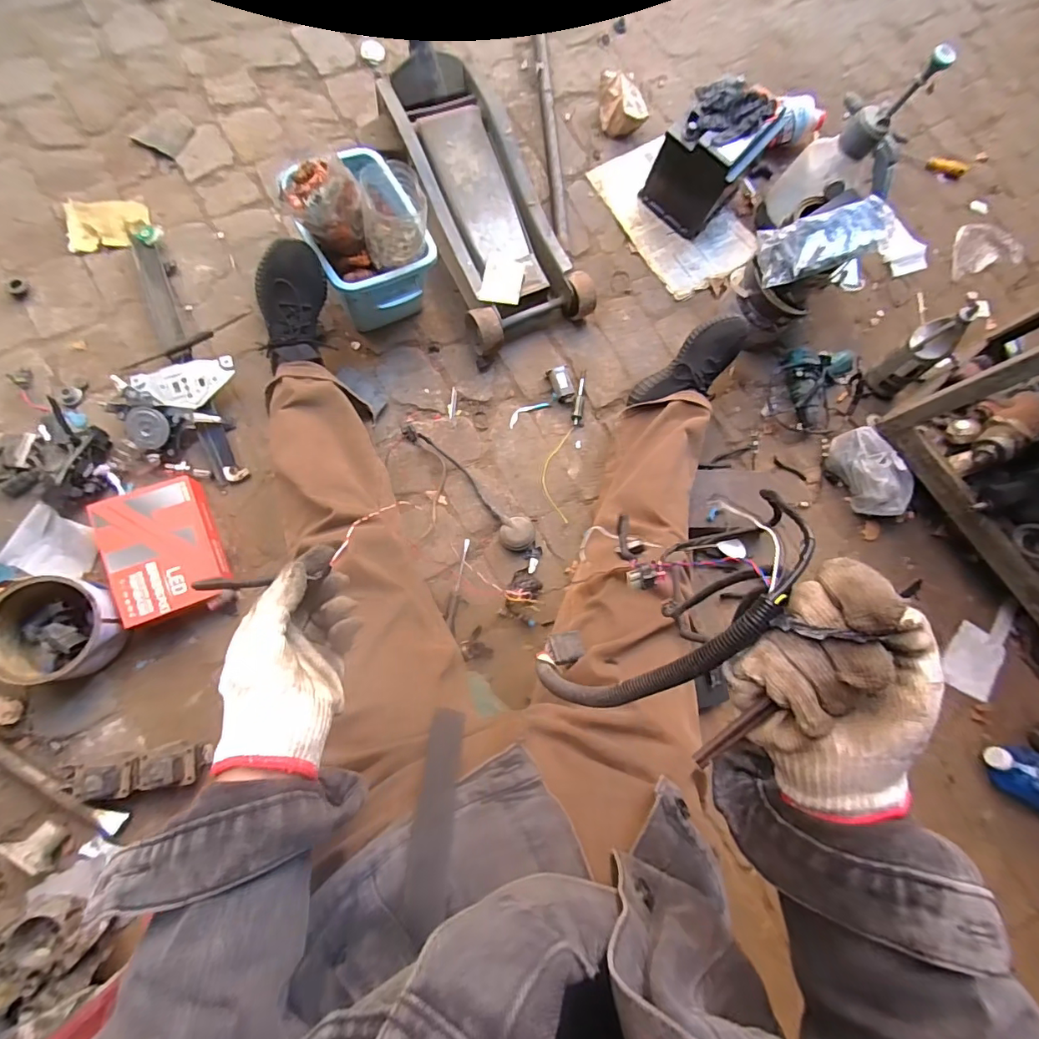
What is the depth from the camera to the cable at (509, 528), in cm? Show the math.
Opposite edges: (406, 423), (533, 549)
Actual size parallel to the image plane ~ 33.5 cm
Size in the image = sqrt((533 - 406)**2 + (549 - 423)**2) = 179 px
Focal length ~ 490 px
Distance = focal length * actual size / size in the image = 490 * 33.5 / 179 = 91.7 cm
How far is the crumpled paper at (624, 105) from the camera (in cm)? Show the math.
Opposite edges: (618, 70), (618, 139)
Actual size parallel to the image plane ~ 15.5 cm
Size in the image = 139 - 70 = 69 px
Distance = focal length * actual size / size in the image = 490 * 15.5 / 69 = 110.1 cm
